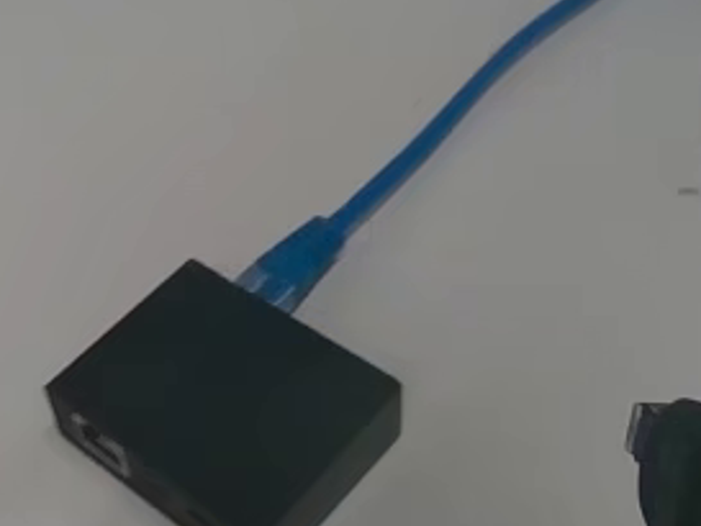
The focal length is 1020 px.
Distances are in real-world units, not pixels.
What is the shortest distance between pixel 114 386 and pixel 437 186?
0.323ft

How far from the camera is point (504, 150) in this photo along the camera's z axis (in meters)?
0.261

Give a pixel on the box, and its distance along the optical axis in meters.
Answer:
[227,411], 0.190 meters

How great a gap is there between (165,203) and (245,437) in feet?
0.276

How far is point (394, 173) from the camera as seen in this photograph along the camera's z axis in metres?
0.251

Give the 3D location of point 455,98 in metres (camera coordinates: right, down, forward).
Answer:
(0.026, -0.041, 0.270)

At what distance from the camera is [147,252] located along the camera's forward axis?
24.1cm

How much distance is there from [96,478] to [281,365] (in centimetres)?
4.5

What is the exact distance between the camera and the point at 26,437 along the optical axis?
20.8 cm

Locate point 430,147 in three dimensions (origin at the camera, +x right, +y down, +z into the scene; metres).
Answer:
(0.019, -0.028, 0.259)

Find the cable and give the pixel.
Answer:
(540,24)

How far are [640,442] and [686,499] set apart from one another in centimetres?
1.4

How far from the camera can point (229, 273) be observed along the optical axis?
0.237 m

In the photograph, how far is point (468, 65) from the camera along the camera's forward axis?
0.284 m

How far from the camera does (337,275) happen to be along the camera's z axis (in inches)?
9.29

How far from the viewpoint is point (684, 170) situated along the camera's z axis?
25.7 cm
